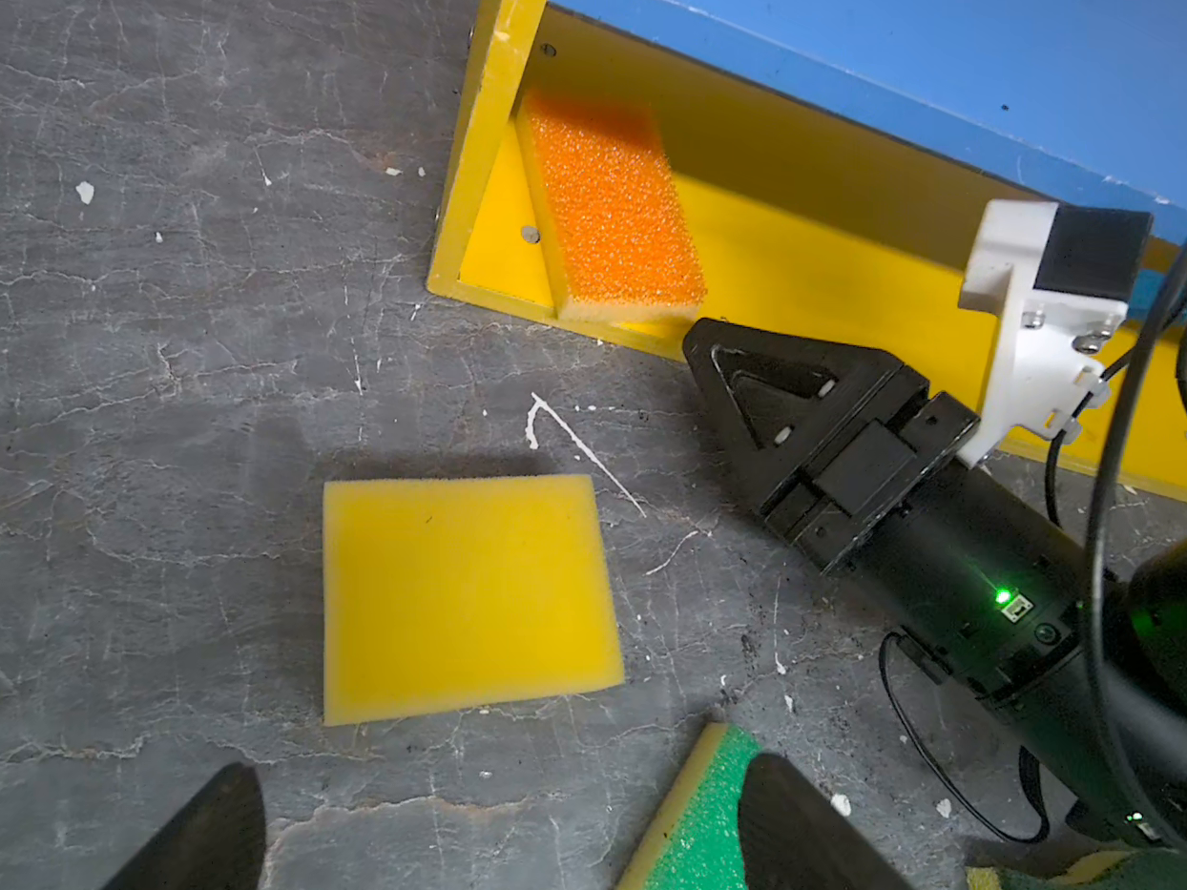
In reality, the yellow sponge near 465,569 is 10 cm wide.
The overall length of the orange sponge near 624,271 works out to 11 cm.
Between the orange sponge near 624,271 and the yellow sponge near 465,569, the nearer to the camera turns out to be the yellow sponge.
